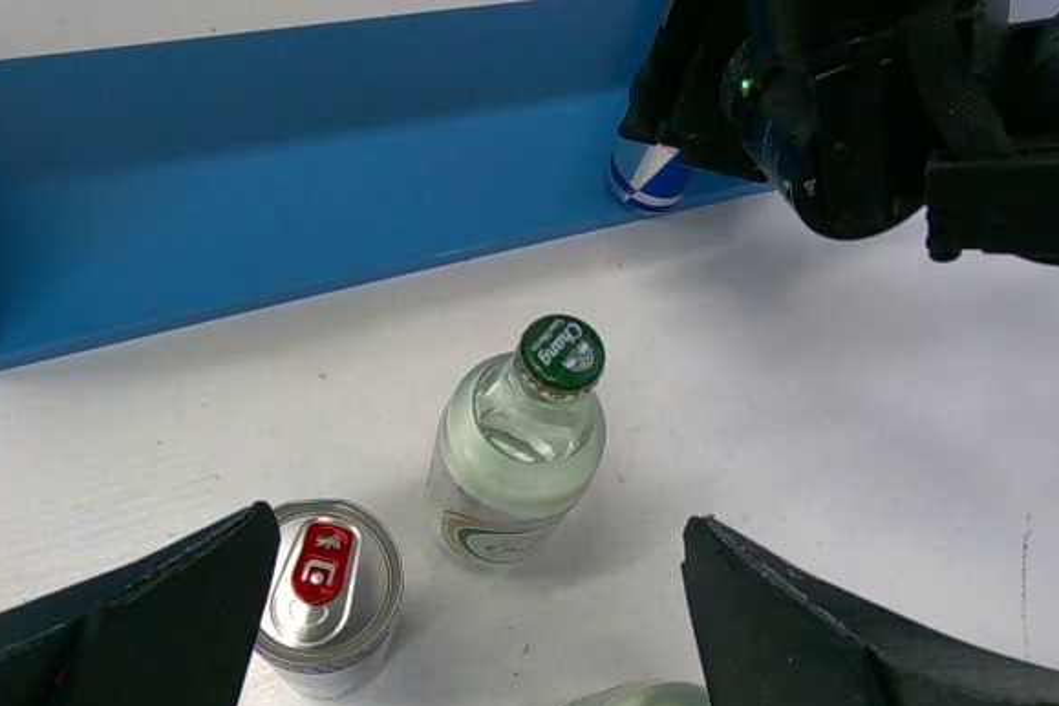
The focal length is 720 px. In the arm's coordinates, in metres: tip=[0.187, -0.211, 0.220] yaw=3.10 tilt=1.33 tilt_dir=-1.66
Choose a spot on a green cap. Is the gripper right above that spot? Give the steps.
Green cap: pixel (564, 352)
Going straight down, the gripper lands at: (395, 668)
Gap right in the image ~ 0.032 m
Gap up in the image ~ 0.072 m
Image right, in the arm's axes = (cos(yaw), sin(yaw)) = (cos(3.10), sin(3.10)) = (-0.999, 0.042)
Image up, in the arm's axes = (-sin(yaw), cos(yaw)) = (-0.042, -0.999)
Move = gap right * image right + gap up * image up = 0.032 * (-0.999, 0.042) + 0.072 * (-0.042, -0.999) = (-0.035, -0.071) m
Goal = tip + move = (0.187, -0.211) + (-0.035, -0.071) = (0.152, -0.282) m
Distance to move = sqrt((-0.035)**2 + (-0.071)**2) = 0.079 m
Lined up (within 0.02 m)? 0.079 >= 0.02, so no
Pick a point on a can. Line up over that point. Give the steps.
Can: pixel (648, 172)
Going straight down, the gripper lands at: (395, 668)
Gap right in the image ~ 0.123 m
Gap up in the image ~ 0.285 m
Image right, in the arm's axes = (cos(yaw), sin(yaw)) = (cos(3.10), sin(3.10)) = (-0.999, 0.042)
Image up, in the arm's axes = (-sin(yaw), cos(yaw)) = (-0.042, -0.999)
Move = gap right * image right + gap up * image up = 0.123 * (-0.999, 0.042) + 0.285 * (-0.042, -0.999) = (-0.135, -0.280) m
Goal = tip + move = (0.187, -0.211) + (-0.135, -0.280) = (0.052, -0.491) m
Distance to move = sqrt((-0.135)**2 + (-0.280)**2) = 0.311 m
Lined up to begin with (within 0.02 m)? 0.311 >= 0.02, so no
